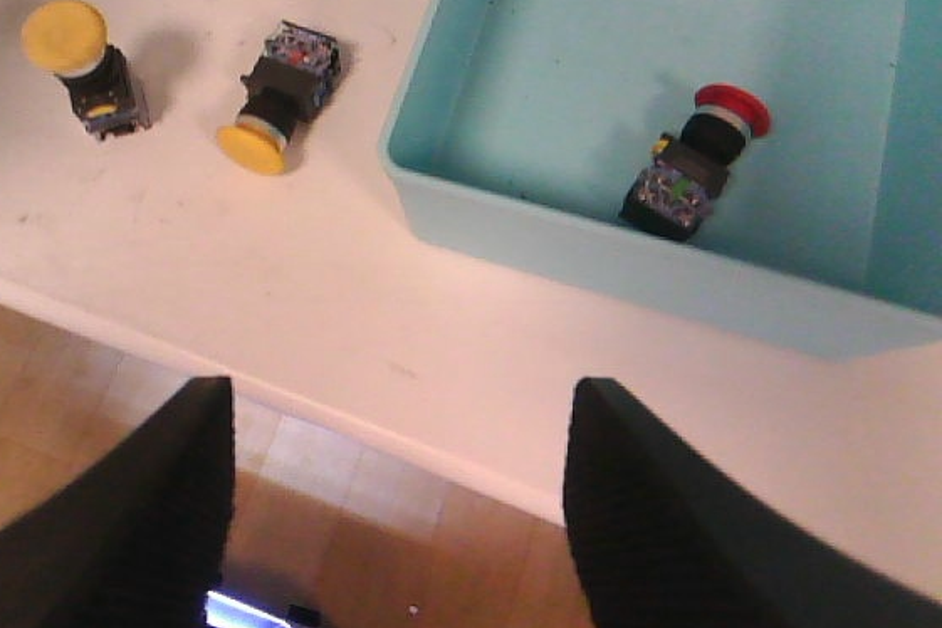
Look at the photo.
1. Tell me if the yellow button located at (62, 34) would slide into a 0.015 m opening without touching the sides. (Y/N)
N
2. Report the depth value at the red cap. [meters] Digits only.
0.399
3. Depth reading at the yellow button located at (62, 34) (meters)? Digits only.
0.385
